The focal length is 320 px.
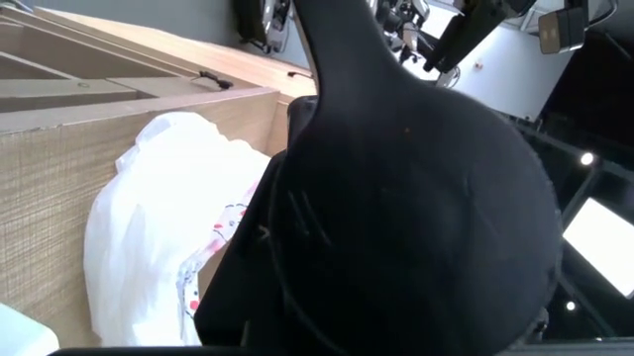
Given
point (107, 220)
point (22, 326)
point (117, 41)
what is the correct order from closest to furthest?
point (22, 326), point (107, 220), point (117, 41)

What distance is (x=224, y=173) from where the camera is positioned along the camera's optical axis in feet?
0.85

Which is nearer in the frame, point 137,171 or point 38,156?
point 38,156

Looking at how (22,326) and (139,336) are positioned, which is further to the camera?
(139,336)

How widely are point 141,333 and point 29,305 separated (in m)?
0.08

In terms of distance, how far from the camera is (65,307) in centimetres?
27.5

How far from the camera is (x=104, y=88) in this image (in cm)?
35.1

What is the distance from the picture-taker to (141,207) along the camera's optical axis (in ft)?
0.78

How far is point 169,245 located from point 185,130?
0.371ft

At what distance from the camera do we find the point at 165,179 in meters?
0.24

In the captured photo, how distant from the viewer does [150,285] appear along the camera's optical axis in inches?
9.07

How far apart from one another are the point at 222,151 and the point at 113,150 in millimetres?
85

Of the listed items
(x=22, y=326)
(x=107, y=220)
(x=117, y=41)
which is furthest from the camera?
(x=117, y=41)

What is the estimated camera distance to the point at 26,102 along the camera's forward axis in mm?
265

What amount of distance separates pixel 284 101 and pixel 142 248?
1.780ft

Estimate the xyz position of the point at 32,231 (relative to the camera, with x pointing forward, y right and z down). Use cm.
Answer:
(21.4, -18.9, 3.7)

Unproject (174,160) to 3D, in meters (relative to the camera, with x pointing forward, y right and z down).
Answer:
(0.254, -0.111, -0.013)

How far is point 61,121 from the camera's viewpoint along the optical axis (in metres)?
0.21

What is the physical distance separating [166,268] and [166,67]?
0.62 metres

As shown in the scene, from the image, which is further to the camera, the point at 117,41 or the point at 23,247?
the point at 117,41

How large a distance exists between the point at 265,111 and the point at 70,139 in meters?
0.45

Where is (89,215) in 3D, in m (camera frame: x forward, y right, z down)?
(0.258, -0.181, 0.031)

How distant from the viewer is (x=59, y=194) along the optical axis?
224 mm
